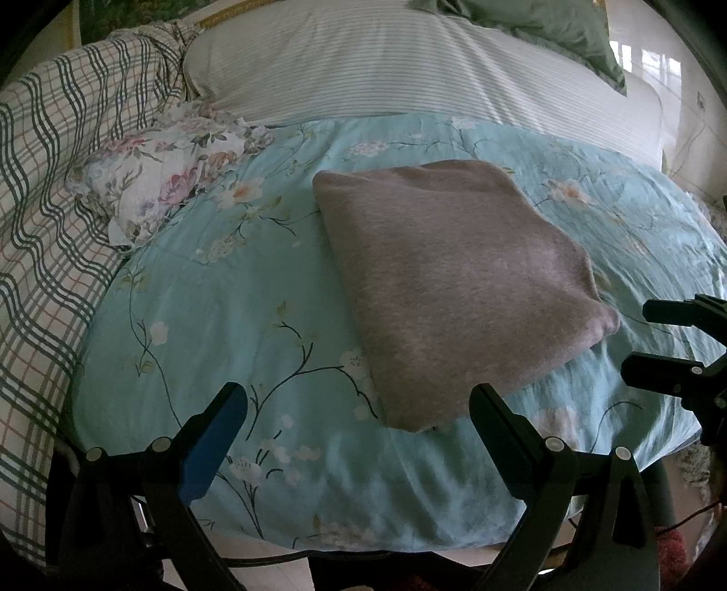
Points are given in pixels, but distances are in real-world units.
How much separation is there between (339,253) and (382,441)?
6.39 inches

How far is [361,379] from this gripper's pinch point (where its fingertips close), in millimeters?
67

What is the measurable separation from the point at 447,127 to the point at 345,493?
62.7 centimetres

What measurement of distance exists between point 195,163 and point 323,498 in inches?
22.41

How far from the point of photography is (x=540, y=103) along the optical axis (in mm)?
435

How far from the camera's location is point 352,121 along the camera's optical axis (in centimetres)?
52.4

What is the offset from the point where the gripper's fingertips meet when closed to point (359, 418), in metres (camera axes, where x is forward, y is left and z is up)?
(0.046, -0.001, -0.041)

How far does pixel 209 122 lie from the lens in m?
0.46

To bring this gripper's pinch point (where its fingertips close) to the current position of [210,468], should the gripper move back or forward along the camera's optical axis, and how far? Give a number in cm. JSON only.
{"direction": "back", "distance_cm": 5.8}

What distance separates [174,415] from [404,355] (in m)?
0.19

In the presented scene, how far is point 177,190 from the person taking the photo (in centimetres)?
41.0

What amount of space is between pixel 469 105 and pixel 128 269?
74.4 centimetres

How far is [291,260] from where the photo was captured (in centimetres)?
29.0

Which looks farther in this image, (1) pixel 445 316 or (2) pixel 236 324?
(2) pixel 236 324

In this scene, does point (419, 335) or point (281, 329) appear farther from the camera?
point (281, 329)

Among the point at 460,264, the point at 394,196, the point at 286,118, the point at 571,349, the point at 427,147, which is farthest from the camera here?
the point at 286,118

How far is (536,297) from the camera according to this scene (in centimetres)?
18.5

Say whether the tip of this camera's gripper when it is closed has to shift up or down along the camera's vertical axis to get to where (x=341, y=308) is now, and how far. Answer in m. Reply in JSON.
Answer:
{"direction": "up", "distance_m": 0.032}

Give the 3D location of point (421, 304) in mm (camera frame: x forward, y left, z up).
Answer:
(191, -44, 0)

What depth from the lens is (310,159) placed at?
1.475ft

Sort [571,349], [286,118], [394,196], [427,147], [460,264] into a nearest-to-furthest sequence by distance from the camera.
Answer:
[571,349], [460,264], [394,196], [427,147], [286,118]

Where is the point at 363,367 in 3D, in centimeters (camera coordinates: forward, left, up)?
(20.1, -0.4, -4.5)

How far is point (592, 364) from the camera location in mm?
169

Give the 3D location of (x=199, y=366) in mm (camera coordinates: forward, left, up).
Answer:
(212, 138, -53)

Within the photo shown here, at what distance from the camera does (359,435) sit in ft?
0.56

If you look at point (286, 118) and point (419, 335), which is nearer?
point (419, 335)

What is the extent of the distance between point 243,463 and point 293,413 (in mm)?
54
